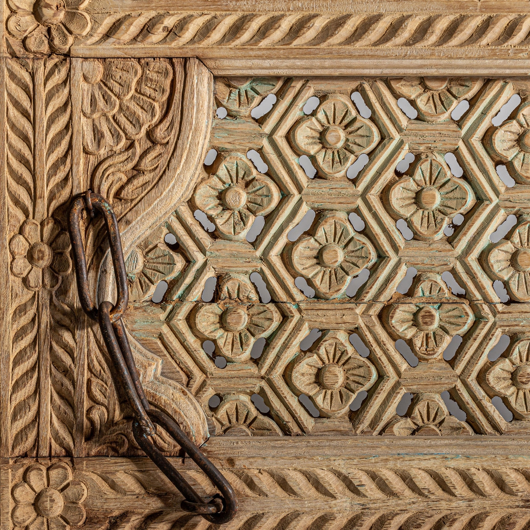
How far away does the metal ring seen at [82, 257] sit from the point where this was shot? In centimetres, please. Around 42.7cm.
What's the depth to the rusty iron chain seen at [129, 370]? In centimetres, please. Around 42.9cm.
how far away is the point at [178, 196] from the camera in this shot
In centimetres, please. Around 44.5cm.
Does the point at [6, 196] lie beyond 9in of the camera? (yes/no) Yes.
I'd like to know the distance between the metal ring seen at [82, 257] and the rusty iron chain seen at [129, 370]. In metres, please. Around 0.072m.
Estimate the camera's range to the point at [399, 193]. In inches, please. Around 17.9in.
